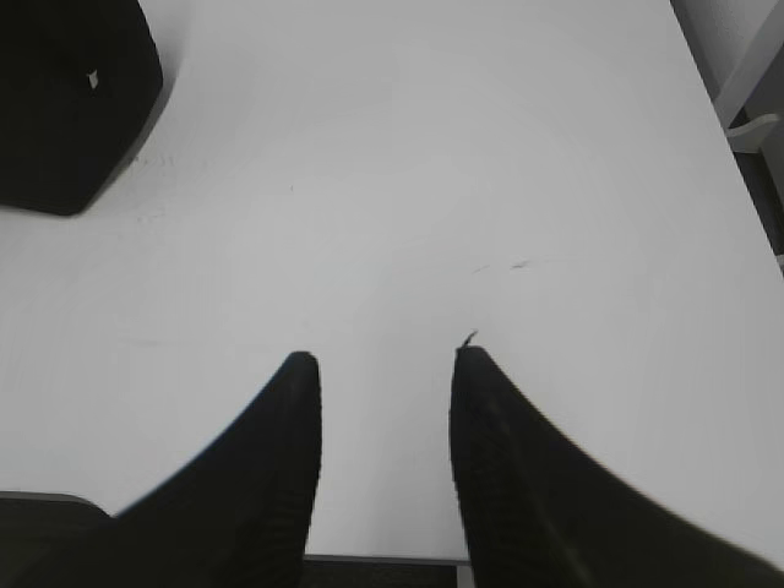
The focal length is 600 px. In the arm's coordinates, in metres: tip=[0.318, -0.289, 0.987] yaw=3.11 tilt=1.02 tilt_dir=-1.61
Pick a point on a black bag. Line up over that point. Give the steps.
Black bag: at (74, 99)
Where the gripper would land: (379, 566)
Gap right in the picture ≈ -0.175 m
Gap up in the picture ≈ 0.234 m
Picture right, in the arm's axes = (cos(yaw), sin(yaw)) = (cos(3.11), sin(3.11)) = (-1.000, 0.032)
Picture up, in the arm's axes = (-sin(yaw), cos(yaw)) = (-0.032, -1.000)
Move = gap right × picture right + gap up × picture up = -0.175 × (-1.000, 0.032) + 0.234 × (-0.032, -1.000) = (0.168, -0.240) m
New position = tip + move = (0.318, -0.289) + (0.168, -0.240) = (0.486, -0.529) m
Length of the move = √(0.168² + (-0.240)²) = 0.293 m
Lined up before moving (within 0.02 m)? 0.293 ≥ 0.02, so no
